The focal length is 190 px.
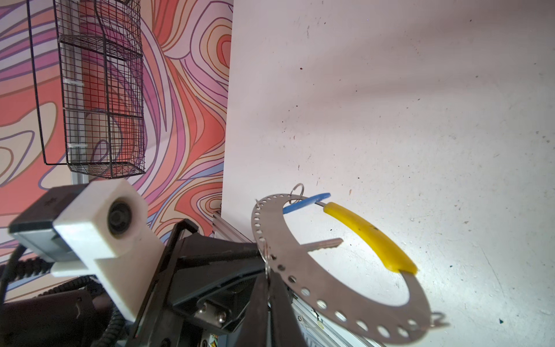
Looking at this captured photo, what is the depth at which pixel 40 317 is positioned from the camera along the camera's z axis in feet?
0.440

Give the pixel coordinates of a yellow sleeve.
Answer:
(369, 237)

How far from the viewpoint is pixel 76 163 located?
450mm

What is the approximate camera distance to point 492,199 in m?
0.225

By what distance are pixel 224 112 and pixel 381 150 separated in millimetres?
543

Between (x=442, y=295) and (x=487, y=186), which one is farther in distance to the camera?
(x=442, y=295)

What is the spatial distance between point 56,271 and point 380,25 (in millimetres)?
442

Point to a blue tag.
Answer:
(306,202)

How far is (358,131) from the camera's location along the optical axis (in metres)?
0.335

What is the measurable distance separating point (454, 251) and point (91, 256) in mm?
369

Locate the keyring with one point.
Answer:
(315, 285)

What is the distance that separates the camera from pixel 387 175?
304 mm

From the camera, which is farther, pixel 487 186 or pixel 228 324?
pixel 487 186

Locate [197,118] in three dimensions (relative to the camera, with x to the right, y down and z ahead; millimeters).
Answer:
(-230, -169, 646)

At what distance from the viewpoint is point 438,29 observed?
9.98 inches

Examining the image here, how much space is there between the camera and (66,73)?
41.5 cm

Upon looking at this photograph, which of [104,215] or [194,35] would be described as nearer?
[104,215]

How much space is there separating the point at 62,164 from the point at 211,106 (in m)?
0.405

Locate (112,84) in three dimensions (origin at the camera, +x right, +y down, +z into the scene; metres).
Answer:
(-0.384, -0.209, 0.486)

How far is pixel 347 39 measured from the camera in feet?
1.125
